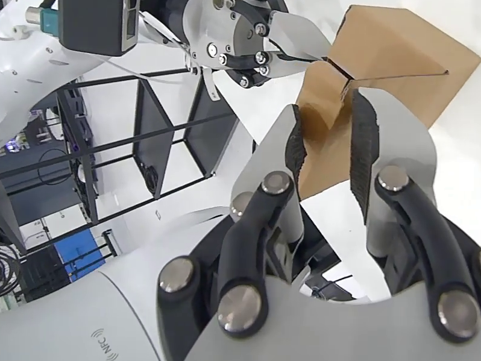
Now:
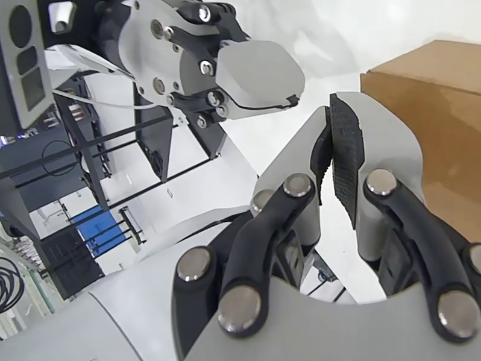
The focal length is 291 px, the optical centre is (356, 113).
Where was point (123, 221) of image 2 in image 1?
[105, 245]
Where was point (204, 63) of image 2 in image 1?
[259, 25]
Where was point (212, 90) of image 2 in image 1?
[259, 51]
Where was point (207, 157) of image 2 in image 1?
[202, 176]
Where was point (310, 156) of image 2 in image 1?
moved
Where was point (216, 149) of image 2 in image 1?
[212, 168]
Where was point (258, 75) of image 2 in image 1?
[302, 35]
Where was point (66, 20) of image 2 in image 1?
out of view
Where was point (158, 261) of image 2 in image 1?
[168, 242]
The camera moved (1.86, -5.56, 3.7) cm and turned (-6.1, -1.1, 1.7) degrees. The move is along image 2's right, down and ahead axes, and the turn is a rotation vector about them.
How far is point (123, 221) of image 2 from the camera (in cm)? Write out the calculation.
Match in image 1: (105, 245)
Lens distortion: too large to triangulate
Estimated depth ≈ 425.5 cm
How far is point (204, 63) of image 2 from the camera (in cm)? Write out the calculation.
Match in image 1: (259, 25)
Lens distortion: small
Without the rotation = (259, 25) rotated by (6.1, 1.1, -1.7) degrees = (258, -6)
Shift in y = -6 - 63 = -69 px
Pixels from centre = -6 - 113 = -119 px
Depth = (focal length × move down - pixels from centre × move ahead) / shift = (291 × (-5.56) - (-119) × 3.7) / (-69) = (-1617.96 - (-440.3)) / (-69) = -1177.66 / (-69) = 17.1 cm
